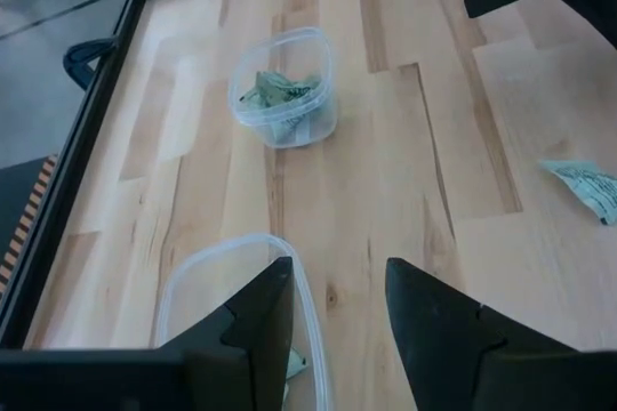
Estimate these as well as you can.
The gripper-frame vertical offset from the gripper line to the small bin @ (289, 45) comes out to 8.5 cm up.
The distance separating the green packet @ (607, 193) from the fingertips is 19.2 cm.
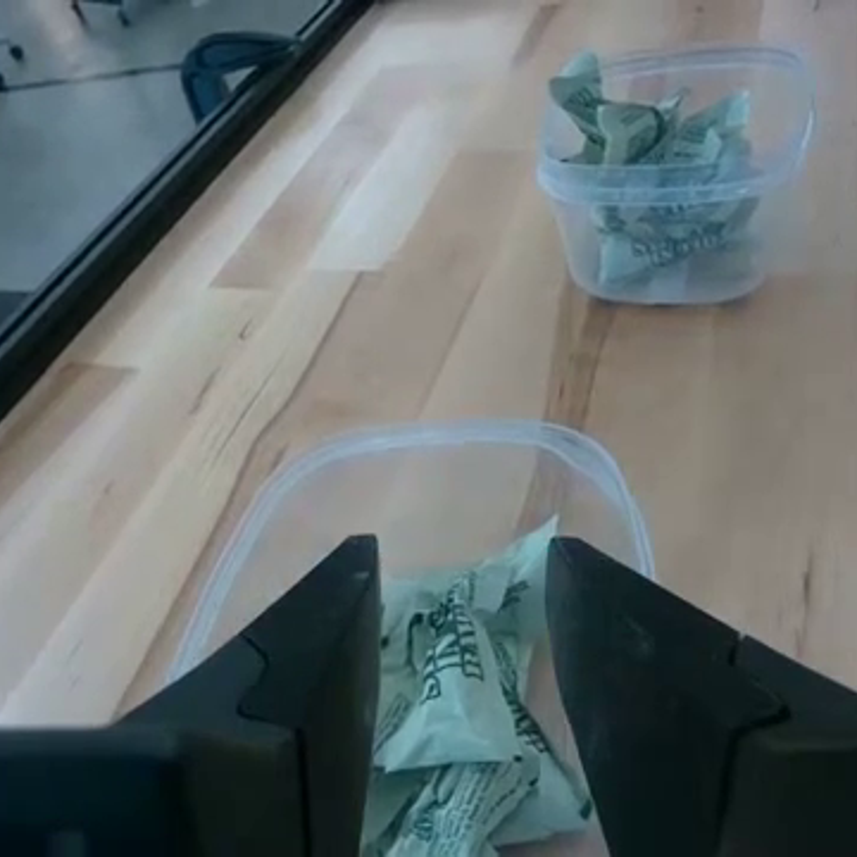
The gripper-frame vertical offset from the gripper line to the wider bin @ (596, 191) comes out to 4.5 cm up.
